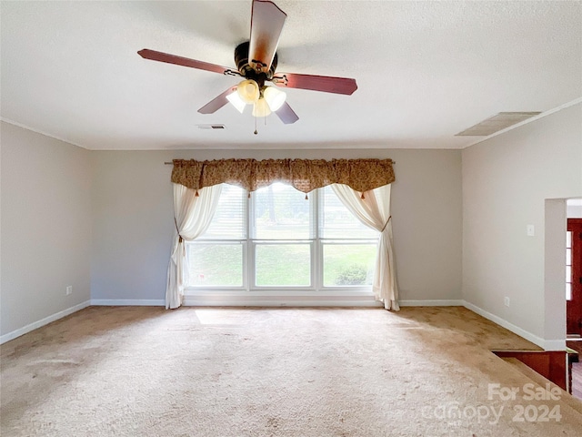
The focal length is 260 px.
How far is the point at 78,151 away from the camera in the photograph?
152 inches

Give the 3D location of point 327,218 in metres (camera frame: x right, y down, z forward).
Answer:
(0.58, -0.01, 4.11)

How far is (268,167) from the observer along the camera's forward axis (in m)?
3.97

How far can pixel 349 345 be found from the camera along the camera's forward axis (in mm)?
2824

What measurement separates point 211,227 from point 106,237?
166 cm

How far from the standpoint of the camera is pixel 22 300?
10.0 feet

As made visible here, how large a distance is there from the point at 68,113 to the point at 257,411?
3321 millimetres

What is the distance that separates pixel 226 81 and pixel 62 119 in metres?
2.18

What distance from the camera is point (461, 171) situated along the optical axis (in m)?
4.04

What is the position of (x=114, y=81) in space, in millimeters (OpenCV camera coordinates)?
(-1384, -1071, 2023)

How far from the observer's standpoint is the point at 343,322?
3.43 metres

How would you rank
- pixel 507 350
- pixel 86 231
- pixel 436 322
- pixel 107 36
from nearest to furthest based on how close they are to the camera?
1. pixel 107 36
2. pixel 507 350
3. pixel 436 322
4. pixel 86 231

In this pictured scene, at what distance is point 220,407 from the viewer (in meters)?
1.93

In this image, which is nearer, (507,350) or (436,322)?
(507,350)

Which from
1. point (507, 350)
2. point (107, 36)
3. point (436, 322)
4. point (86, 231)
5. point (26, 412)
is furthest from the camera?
point (86, 231)

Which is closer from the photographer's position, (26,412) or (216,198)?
(26,412)

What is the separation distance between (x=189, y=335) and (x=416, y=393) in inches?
94.7

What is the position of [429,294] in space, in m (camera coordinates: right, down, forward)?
(2.16, 1.18, 4.03)

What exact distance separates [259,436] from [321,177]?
123 inches

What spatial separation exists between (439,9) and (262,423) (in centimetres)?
271

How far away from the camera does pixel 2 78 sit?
198 cm

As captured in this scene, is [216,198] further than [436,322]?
Yes

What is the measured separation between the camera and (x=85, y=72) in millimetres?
1894
